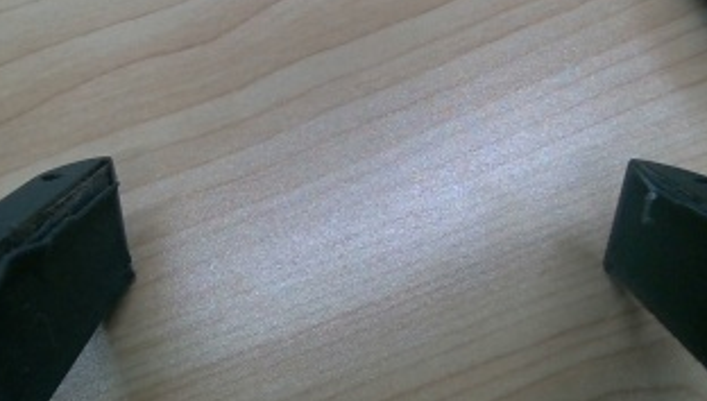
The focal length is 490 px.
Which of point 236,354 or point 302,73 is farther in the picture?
point 302,73

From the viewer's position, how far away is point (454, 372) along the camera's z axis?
0.307ft

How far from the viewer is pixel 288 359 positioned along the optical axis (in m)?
0.093

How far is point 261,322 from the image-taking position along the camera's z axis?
95 mm

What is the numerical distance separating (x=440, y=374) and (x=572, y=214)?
44 millimetres

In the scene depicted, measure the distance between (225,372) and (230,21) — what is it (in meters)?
0.082

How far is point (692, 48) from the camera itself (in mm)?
123

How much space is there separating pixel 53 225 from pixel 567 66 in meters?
0.113

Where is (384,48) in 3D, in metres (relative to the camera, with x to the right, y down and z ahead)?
(0.007, -0.037, 0.119)

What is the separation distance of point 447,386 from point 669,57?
96 millimetres

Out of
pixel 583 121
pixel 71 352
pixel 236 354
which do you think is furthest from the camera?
pixel 583 121

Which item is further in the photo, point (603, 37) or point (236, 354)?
point (603, 37)

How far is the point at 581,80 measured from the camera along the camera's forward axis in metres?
0.118

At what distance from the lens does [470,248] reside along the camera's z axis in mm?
102

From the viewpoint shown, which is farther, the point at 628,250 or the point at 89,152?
the point at 89,152

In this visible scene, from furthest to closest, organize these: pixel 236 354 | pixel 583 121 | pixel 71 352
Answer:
pixel 583 121
pixel 236 354
pixel 71 352

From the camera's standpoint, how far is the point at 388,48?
0.390 feet

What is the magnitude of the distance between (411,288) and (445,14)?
0.229ft

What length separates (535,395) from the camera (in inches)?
3.66

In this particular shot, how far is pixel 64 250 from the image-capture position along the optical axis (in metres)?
0.068

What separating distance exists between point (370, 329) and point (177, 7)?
0.091 m

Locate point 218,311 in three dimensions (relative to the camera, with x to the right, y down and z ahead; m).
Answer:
(-0.026, 0.022, 0.095)

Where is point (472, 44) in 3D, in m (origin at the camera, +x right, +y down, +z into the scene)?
(0.029, -0.038, 0.121)
